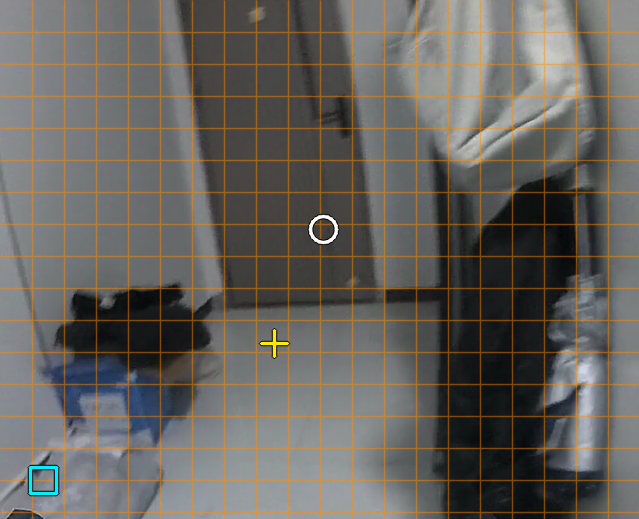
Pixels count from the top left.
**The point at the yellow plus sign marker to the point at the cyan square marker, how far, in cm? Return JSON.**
{"answer_cm": 126.8}

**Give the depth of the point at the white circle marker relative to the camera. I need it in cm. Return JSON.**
{"answer_cm": 259.2}

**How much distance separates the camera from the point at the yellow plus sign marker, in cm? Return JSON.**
{"answer_cm": 214.9}

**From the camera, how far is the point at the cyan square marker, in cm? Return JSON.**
{"answer_cm": 99.6}

